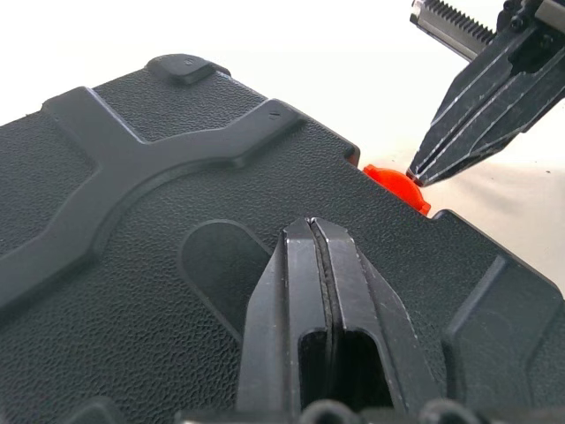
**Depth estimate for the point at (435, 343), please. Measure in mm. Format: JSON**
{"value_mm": 95}

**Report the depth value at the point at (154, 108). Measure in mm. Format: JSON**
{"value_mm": 134}

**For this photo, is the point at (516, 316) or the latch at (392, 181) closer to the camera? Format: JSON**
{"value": "point at (516, 316)"}

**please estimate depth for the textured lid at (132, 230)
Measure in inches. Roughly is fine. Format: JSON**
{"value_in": 4}

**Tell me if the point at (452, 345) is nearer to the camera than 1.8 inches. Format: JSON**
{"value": false}

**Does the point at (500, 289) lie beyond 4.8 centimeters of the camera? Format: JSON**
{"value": true}

